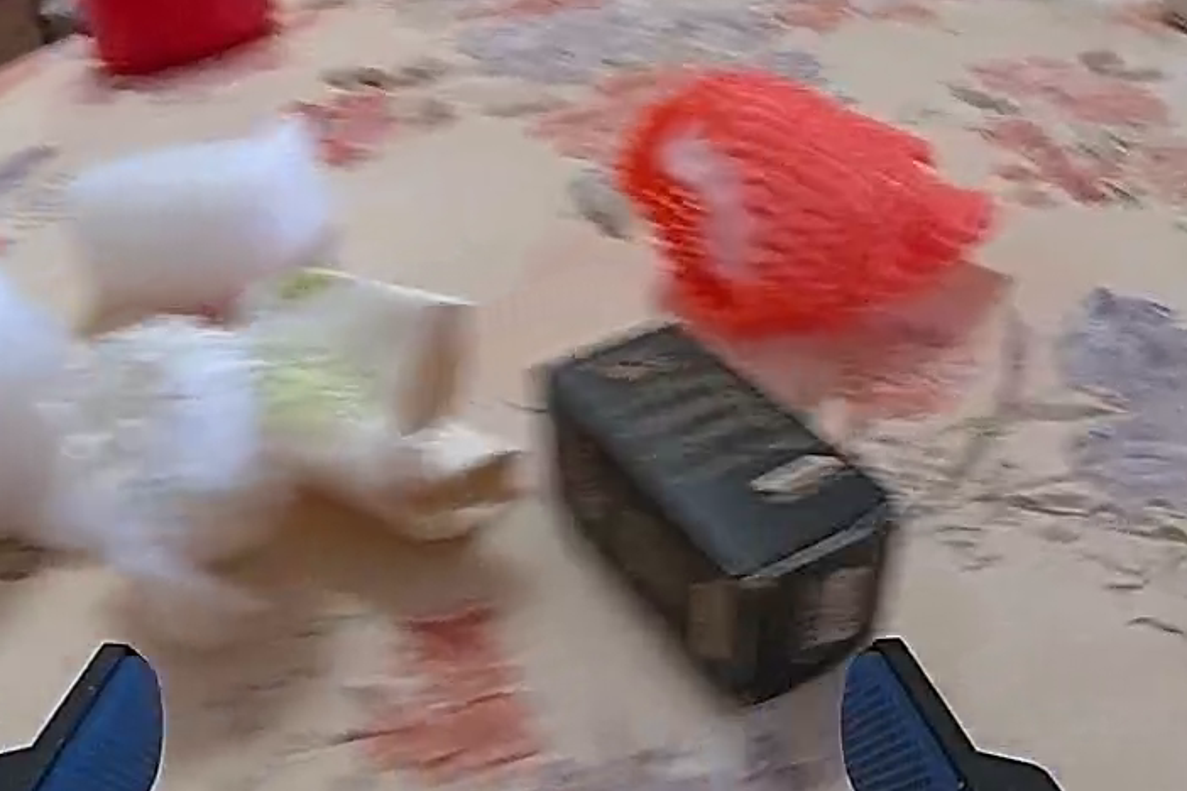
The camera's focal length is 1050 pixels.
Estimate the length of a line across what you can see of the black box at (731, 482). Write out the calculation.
True size ≈ 5.0 cm
Opposite edges: (624, 577), (802, 421)
Size in pixels = √((802 − 624)² + (577 − 421)²) = 237 px
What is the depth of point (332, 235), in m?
0.406
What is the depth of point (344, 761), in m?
0.200
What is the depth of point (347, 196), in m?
0.436
